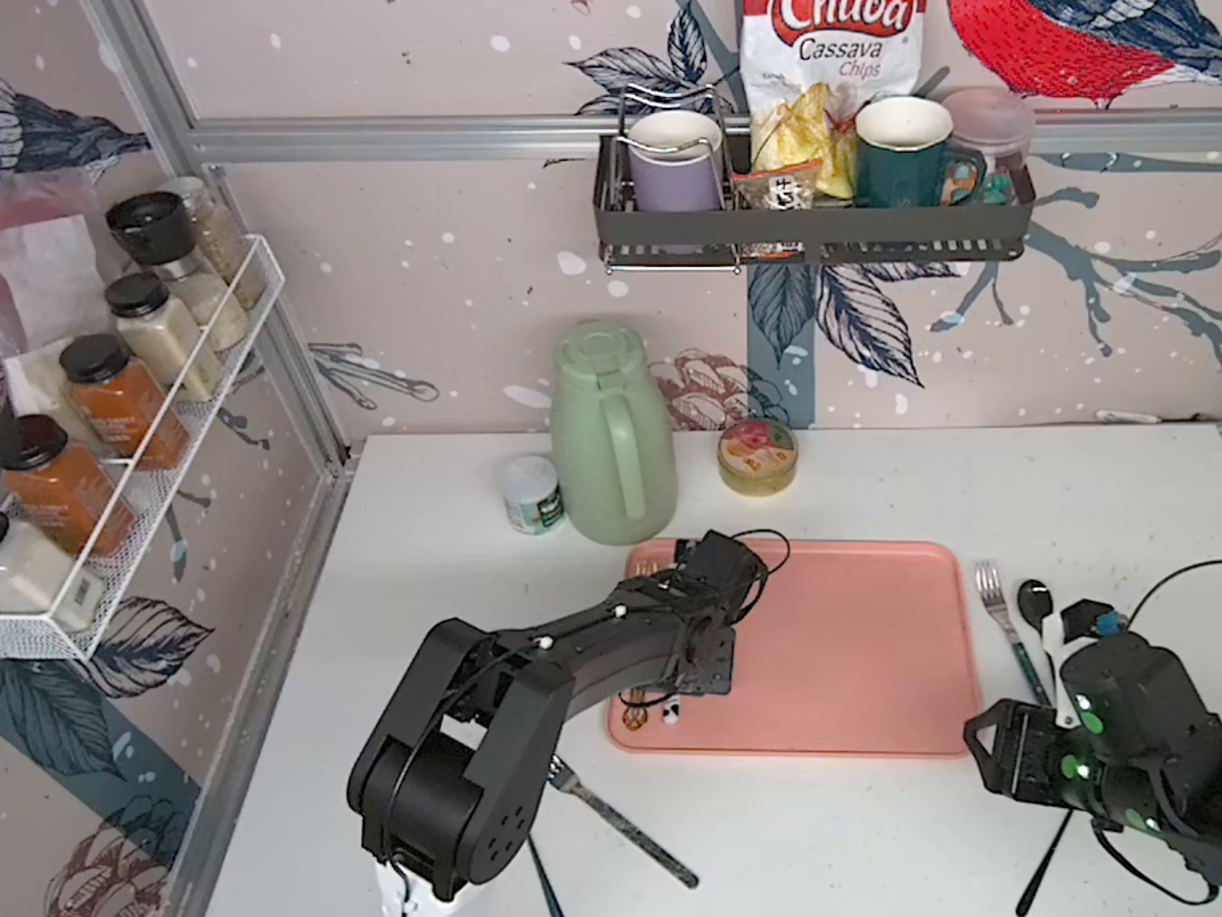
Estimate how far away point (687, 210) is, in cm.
85.4
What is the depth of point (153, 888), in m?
0.911
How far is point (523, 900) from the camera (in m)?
0.870
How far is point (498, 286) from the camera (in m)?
1.116
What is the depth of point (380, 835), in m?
0.551
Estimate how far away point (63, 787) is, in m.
0.795
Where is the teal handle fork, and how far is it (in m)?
(986, 576), 1.080 m
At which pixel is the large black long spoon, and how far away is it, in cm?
(1024, 903), 86.3 cm
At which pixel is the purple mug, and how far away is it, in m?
(672, 156), 0.802 m
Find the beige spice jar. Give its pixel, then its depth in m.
(154, 326), 0.770 m
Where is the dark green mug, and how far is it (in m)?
(906, 158), 0.827 m
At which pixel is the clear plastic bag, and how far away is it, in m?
(39, 241), 0.708 m
